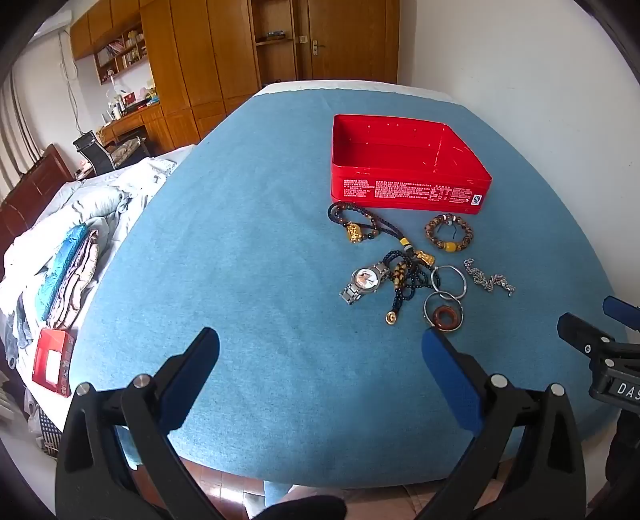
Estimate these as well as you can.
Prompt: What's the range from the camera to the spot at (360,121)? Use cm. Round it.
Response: Maybe 44 centimeters.

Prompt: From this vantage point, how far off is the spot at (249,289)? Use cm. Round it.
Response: Maybe 26 centimeters.

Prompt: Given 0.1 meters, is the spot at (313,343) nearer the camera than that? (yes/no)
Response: No

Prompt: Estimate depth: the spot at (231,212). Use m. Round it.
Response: Roughly 0.35 meters from the viewpoint.

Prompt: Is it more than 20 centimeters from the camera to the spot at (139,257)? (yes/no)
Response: Yes

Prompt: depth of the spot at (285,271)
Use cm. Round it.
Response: Estimated at 28 centimeters.

